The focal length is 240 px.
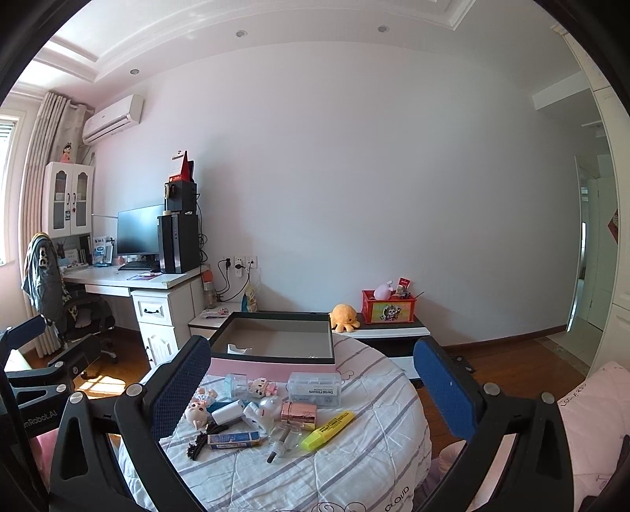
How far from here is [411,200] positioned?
5.094 ft

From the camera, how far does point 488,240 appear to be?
1.566m

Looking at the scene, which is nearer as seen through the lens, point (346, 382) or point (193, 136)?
point (346, 382)

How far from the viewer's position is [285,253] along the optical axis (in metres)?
1.647

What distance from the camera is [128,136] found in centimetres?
153.3

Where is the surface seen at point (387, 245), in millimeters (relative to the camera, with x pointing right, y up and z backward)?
(529, 168, -1613)

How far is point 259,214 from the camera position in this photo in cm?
160.8

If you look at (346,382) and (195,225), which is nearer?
(346,382)

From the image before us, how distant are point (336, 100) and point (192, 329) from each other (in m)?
1.851

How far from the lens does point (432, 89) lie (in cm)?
137.4

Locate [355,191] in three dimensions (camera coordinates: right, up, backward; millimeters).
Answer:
(305, 531, -1560)

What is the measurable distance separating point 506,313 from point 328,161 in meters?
2.025

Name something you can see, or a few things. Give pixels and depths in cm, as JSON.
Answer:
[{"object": "rose-gold case", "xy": [297, 416], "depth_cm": 31.7}, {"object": "red toy box", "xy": [388, 308], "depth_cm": 146.6}, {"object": "blue carton", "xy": [234, 439], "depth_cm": 27.9}, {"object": "striped quilt", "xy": [354, 464], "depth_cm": 24.8}, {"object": "yellow highlighter", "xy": [326, 431], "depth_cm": 30.5}, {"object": "orange plush", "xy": [345, 315], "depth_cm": 139.8}]

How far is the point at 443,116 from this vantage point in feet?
4.649

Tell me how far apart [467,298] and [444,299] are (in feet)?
0.741

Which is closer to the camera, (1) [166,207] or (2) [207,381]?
(2) [207,381]

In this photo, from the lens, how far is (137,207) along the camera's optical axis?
1.636m

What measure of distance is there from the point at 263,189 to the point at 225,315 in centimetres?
86.9
